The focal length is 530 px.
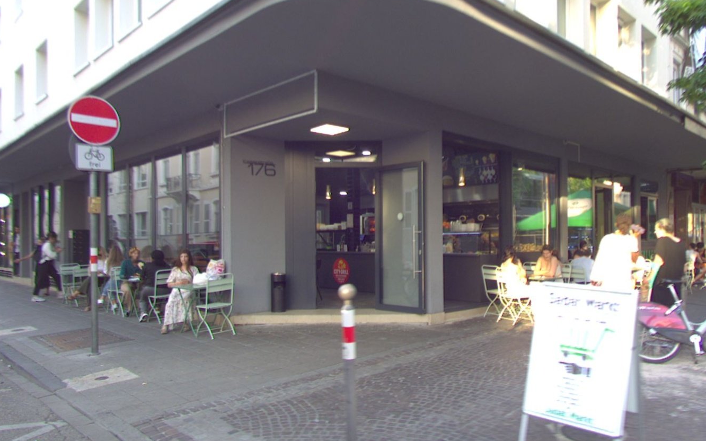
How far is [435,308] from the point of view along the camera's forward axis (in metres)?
8.12

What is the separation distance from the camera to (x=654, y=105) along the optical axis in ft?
27.7

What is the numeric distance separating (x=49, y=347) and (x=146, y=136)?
4.71m

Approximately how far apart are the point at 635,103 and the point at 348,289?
7.08 m

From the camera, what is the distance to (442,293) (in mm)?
8243

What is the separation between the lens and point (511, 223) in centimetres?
970

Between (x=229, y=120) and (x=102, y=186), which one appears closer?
(x=229, y=120)

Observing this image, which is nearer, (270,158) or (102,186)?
(270,158)

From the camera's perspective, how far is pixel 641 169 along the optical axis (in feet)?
46.7

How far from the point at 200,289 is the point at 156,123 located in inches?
140

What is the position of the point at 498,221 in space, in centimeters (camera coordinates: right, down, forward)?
(341, 3, 1213)

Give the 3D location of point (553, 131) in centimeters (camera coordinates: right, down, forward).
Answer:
(399, -173, 1030)

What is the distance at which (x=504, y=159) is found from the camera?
9834 millimetres

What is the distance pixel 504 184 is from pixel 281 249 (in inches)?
171

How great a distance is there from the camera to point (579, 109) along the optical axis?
28.6ft

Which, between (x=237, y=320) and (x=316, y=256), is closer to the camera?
(x=237, y=320)

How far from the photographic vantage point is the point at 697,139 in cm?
1098

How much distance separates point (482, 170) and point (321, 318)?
5.18m

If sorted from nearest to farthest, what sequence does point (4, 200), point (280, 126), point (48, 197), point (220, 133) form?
point (280, 126), point (220, 133), point (48, 197), point (4, 200)

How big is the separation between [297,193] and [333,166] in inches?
29.8

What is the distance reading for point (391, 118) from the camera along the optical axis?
7.62 metres

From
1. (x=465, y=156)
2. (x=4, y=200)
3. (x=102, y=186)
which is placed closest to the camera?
(x=465, y=156)

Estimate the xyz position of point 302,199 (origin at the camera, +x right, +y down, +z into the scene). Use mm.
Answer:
(-819, -337, 8984)
